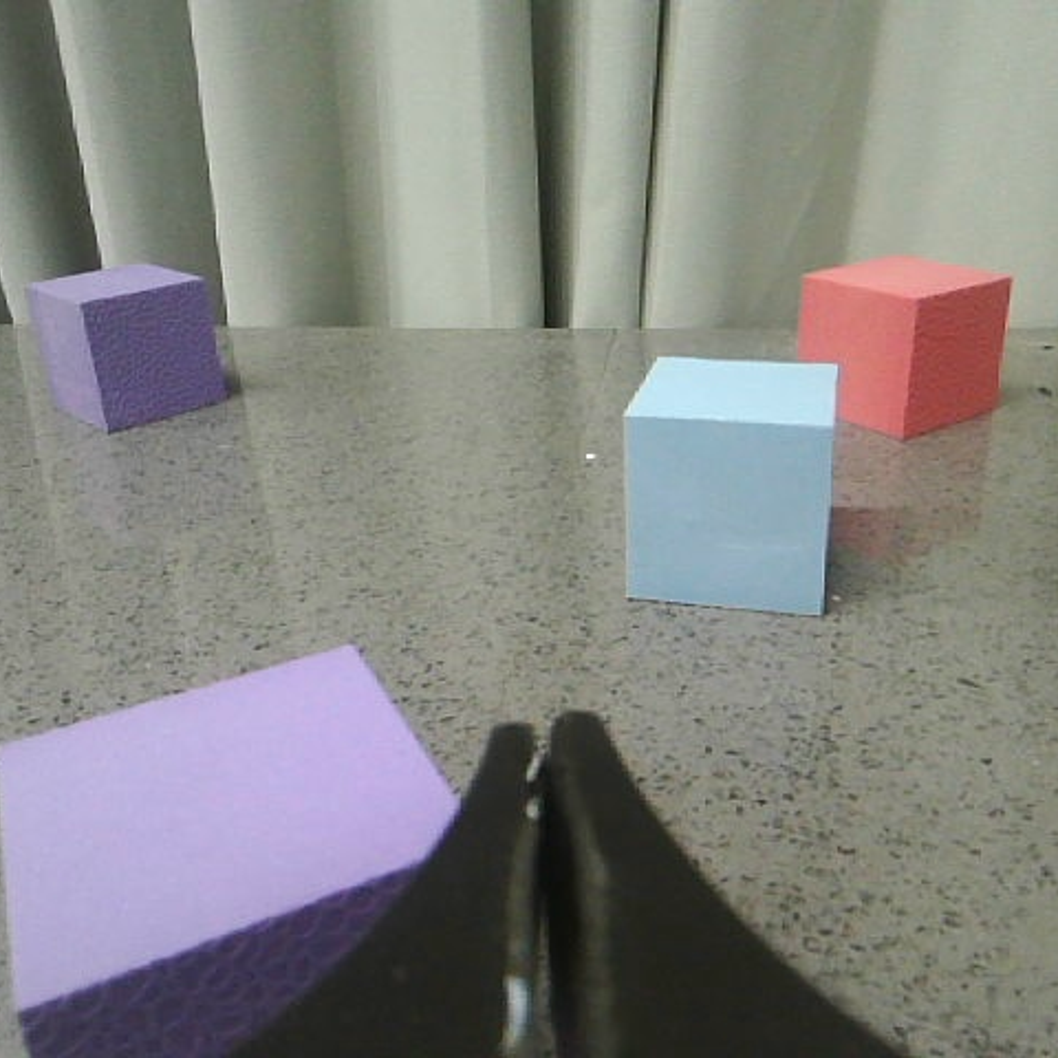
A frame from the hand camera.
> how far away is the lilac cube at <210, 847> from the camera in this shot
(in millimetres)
~155 millimetres
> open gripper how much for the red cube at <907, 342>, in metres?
~0.08 metres
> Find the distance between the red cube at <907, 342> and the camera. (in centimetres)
~44 centimetres
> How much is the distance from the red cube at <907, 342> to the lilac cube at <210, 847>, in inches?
~14 inches
